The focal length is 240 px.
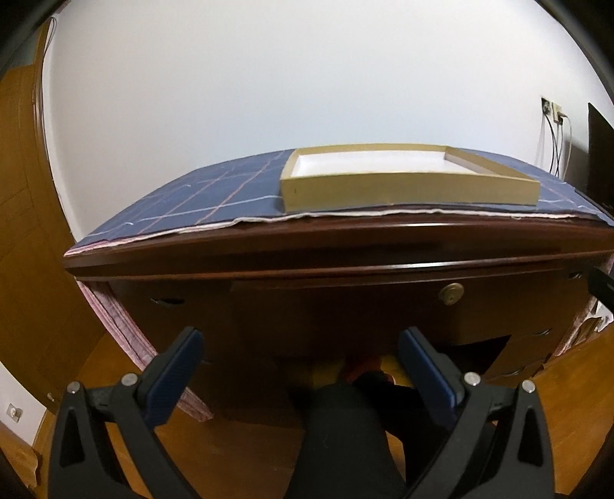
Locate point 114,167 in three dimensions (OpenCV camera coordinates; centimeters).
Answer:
(-91.8, -46.1, 81.1)

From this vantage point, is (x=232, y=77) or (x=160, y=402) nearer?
(x=160, y=402)

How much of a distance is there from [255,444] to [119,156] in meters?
1.391

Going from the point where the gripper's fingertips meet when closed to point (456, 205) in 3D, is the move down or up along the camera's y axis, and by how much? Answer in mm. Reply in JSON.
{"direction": "up", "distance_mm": 91}

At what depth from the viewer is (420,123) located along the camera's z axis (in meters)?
0.658

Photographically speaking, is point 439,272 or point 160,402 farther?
point 439,272

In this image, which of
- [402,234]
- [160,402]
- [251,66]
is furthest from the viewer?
[251,66]

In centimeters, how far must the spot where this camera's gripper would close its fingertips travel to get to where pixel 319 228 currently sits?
9.2

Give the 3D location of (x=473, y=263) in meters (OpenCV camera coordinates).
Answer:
(0.176, 0.002, 0.193)

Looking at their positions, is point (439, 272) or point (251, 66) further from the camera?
point (251, 66)

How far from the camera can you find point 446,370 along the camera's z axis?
6.5 centimetres

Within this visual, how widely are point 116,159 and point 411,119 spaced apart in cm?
129.3

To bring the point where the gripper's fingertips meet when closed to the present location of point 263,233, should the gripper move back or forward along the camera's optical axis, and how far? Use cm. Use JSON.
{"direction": "forward", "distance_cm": 7.7}

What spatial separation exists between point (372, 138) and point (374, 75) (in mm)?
242

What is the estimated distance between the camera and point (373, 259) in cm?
20.7

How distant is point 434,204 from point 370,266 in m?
0.090

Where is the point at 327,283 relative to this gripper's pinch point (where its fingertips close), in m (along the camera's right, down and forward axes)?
(0.025, -0.014, 0.093)

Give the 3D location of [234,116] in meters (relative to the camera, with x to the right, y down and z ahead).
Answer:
(-0.241, -0.523, 0.707)

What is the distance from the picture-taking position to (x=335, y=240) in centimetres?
19.9

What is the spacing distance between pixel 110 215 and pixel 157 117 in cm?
62.6

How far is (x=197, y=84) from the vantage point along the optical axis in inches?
24.82

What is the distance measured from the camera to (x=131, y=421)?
0.045 meters

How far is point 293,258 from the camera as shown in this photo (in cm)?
21.9

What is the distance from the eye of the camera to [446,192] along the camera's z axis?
0.626ft

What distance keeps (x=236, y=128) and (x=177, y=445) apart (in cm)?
130.3

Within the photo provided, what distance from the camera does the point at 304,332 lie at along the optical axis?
0.870ft

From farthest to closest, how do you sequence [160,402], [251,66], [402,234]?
[251,66], [402,234], [160,402]
